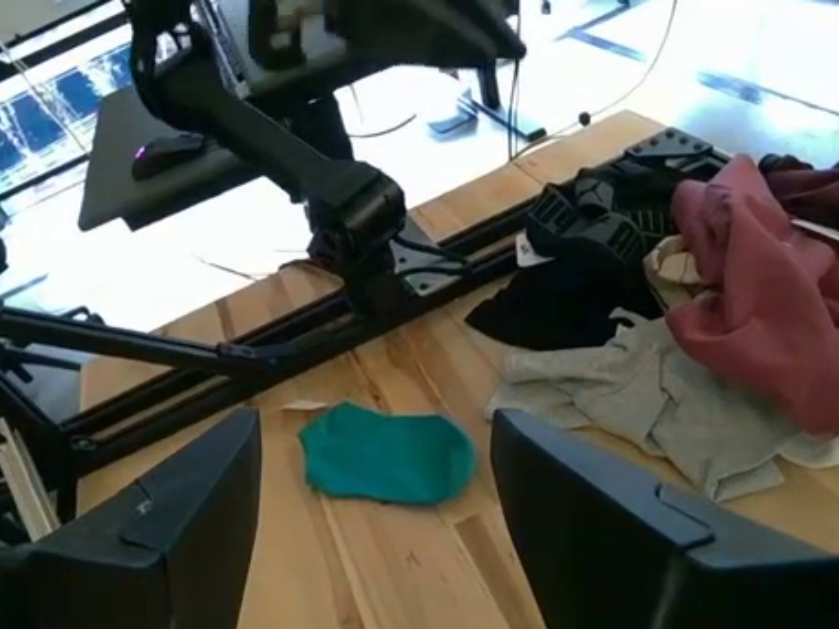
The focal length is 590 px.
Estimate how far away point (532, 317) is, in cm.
54.1
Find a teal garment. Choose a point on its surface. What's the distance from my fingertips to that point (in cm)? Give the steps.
Where the fingertips would meet: at (390, 430), depth ≈ 10.9 cm
Teal garment: at (384, 458), depth ≈ 49.6 cm
Ahead = object depth - fingertip depth = 49.6 - 10.9 = 38.7 cm
Right of the fingertips ≈ 3.3 cm
Down from the fingertips ≈ 8.9 cm
Straight-line distance = sqrt(ahead^2 + right^2 + down^2) = sqrt(38.7^2 + 3.3^2 + 8.9^2) = 39.8 cm
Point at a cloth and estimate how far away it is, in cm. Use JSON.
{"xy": [627, 386], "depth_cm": 44.6}
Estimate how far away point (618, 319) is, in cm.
49.4
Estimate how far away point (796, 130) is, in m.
1.93
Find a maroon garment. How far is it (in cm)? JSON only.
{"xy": [794, 322], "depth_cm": 35.8}
